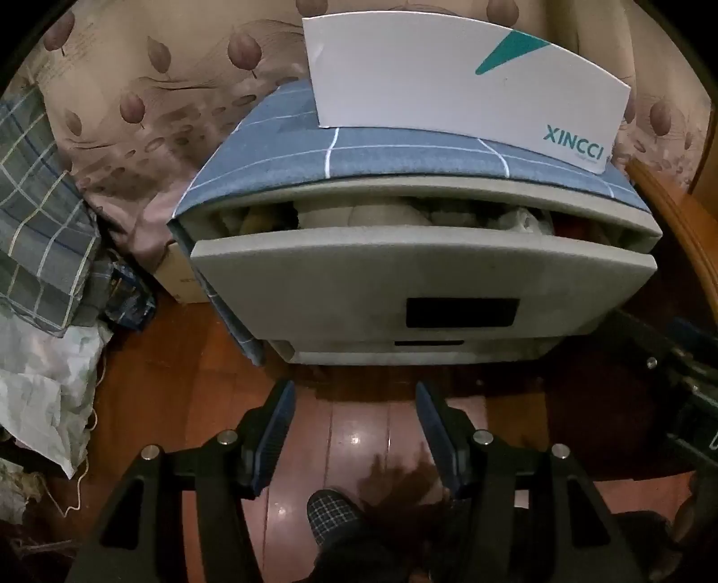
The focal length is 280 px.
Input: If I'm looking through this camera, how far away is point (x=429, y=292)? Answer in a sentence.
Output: From the lens, point (x=429, y=292) is about 22.1 centimetres away.
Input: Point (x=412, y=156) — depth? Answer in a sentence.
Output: The range from the camera to point (x=412, y=156) is 17.3 centimetres.
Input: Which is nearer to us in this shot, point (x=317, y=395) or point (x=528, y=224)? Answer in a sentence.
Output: Between point (x=317, y=395) and point (x=528, y=224), the one closer to the camera is point (x=528, y=224).
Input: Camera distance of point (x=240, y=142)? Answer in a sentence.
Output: The z-distance from the camera to point (x=240, y=142) is 23.3 centimetres.
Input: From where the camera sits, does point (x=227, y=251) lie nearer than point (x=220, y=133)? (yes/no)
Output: yes
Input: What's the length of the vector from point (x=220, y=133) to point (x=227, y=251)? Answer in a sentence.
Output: The estimated distance from point (x=227, y=251) to point (x=220, y=133) is 46.6 centimetres.
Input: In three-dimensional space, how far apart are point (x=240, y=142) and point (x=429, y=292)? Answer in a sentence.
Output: A string stretched from point (x=240, y=142) to point (x=429, y=292) would measure 24.2 centimetres.
